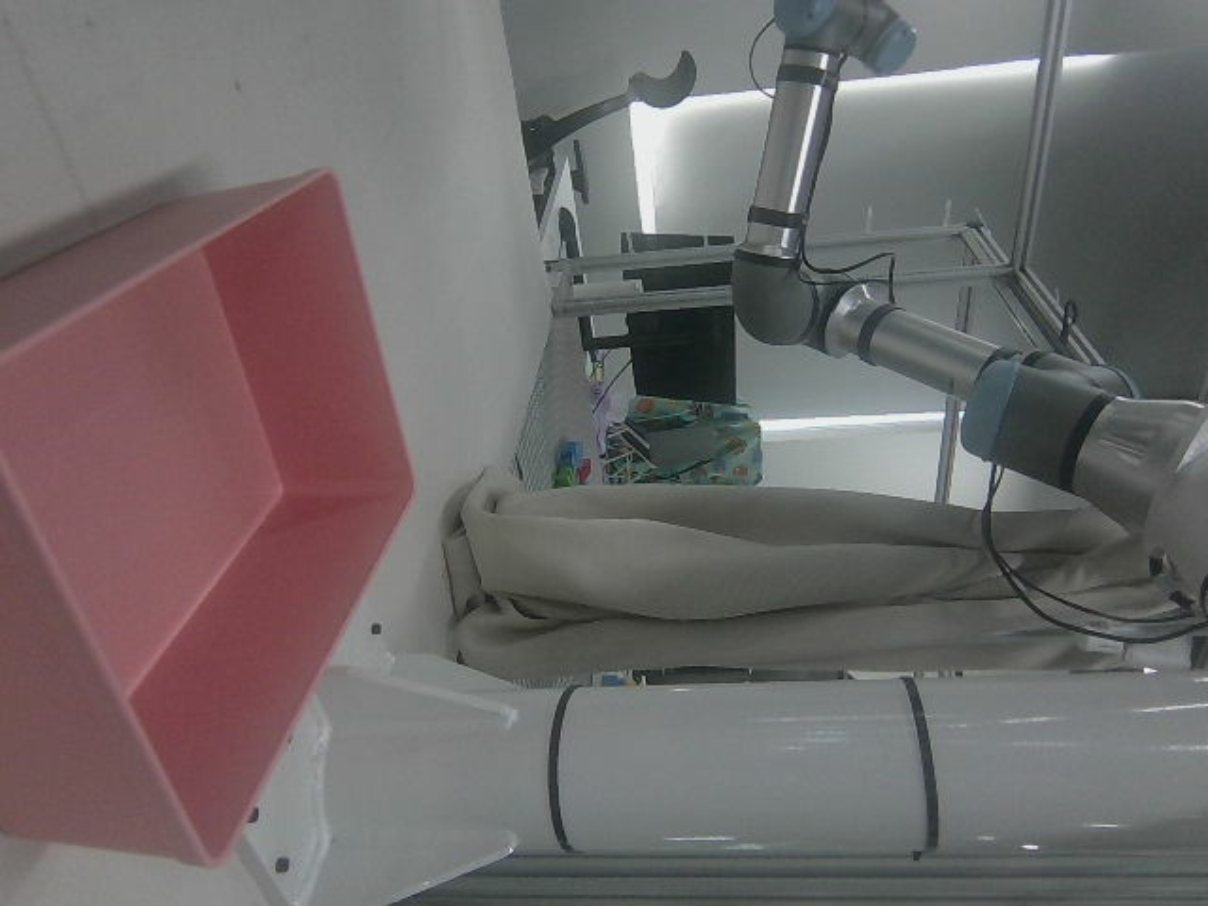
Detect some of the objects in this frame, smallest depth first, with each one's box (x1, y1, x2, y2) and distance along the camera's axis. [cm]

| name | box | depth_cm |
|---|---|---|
| pink plastic box | [0, 172, 411, 864] | 55.7 |
| beige cloth | [445, 470, 1168, 680] | 98.3 |

